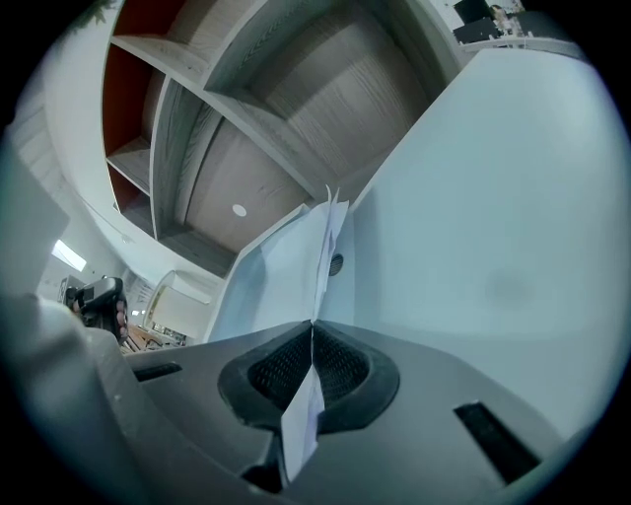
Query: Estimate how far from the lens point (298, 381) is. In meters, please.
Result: 0.09 m.
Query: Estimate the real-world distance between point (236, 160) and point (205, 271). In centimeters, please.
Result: 52 cm.
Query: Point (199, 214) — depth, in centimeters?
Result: 48 cm.
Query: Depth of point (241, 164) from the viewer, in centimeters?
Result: 32 cm.
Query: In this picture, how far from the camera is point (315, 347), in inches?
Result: 4 in.
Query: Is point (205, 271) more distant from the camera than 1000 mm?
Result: No.
